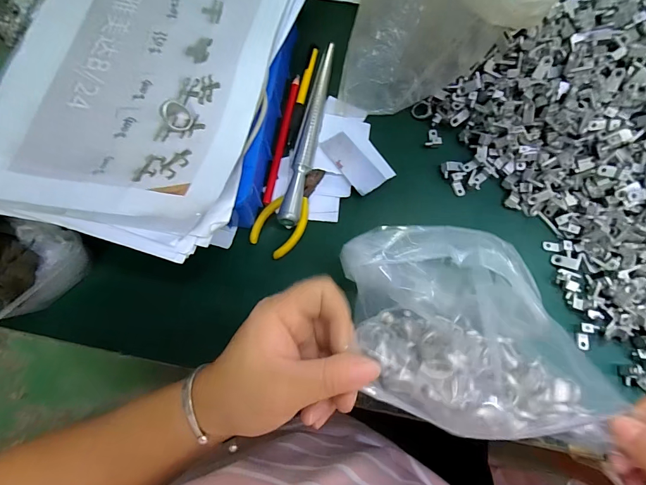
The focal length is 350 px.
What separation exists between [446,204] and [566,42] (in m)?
0.192

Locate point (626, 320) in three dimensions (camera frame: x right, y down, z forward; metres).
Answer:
(0.274, 0.070, 0.321)

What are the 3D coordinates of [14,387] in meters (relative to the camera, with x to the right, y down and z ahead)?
(-0.901, 0.422, 1.033)

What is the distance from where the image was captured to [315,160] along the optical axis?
371 mm

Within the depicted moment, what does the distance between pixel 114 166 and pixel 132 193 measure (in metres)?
0.036

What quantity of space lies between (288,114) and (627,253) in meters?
0.361

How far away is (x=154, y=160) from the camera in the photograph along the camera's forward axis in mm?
267

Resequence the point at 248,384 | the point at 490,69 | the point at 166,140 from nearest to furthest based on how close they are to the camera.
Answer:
the point at 248,384, the point at 166,140, the point at 490,69

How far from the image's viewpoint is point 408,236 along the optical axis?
0.291 metres

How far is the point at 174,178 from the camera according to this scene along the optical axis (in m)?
0.258

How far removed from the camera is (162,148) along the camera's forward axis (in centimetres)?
27.3

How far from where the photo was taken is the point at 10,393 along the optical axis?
103.3 cm

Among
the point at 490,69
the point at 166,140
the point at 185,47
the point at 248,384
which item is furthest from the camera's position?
the point at 490,69

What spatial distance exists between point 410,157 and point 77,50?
0.324 metres

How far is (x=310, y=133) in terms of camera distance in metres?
0.376

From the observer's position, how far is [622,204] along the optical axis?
329mm

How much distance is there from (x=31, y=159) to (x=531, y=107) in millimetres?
454

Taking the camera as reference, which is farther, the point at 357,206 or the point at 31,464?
the point at 357,206

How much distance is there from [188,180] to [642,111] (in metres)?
0.414

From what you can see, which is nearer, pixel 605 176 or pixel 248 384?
pixel 248 384

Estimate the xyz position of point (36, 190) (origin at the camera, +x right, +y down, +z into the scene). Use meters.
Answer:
(-0.213, -0.039, 0.263)

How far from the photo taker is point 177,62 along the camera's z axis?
0.305 m
